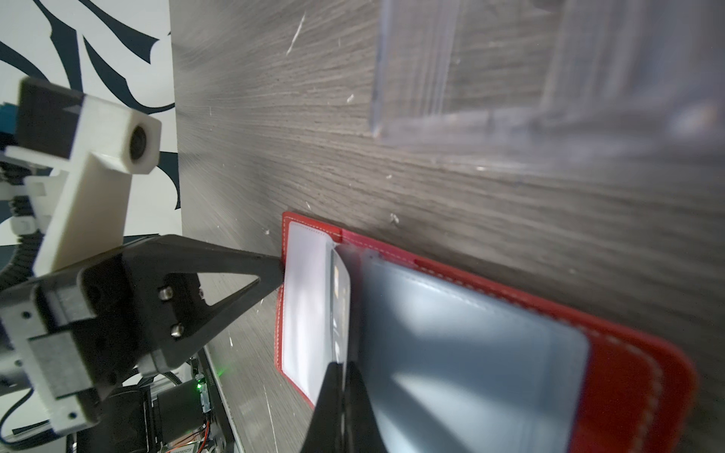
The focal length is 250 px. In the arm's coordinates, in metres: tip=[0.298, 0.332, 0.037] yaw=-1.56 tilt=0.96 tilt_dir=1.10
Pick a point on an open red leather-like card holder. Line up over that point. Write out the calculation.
Open red leather-like card holder: pixel (634, 392)
Going straight down, the gripper lands at: (375, 358)
Gap right in the picture: about 0.069 m
Gap up in the picture: about 0.022 m (measured parallel to the ground, though from here the point appears below the landing spot)
Picture right, in the arm's axes = (cos(yaw), sin(yaw)) = (cos(-1.56), sin(-1.56)) = (0.011, -1.000)
Picture up, in the arm's axes = (-sin(yaw), cos(yaw)) = (1.000, 0.011)
Move = gap right * picture right + gap up * picture up = 0.069 * (0.011, -1.000) + 0.022 * (1.000, 0.011) = (0.023, -0.069) m
Target = tip + move = (0.298, 0.332) + (0.023, -0.069) = (0.321, 0.263) m
Distance to move = sqrt(0.023^2 + (-0.069)^2) = 0.073 m
Lined up before moving (within 0.02 m)? 0.073 >= 0.02, so no
